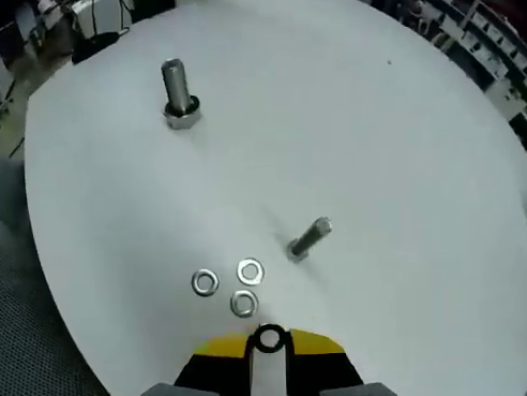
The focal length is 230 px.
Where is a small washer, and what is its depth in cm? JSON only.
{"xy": [249, 262], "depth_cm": 16.2}
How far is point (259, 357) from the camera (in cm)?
14.3
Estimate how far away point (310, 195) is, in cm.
18.2
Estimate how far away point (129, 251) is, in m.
0.157
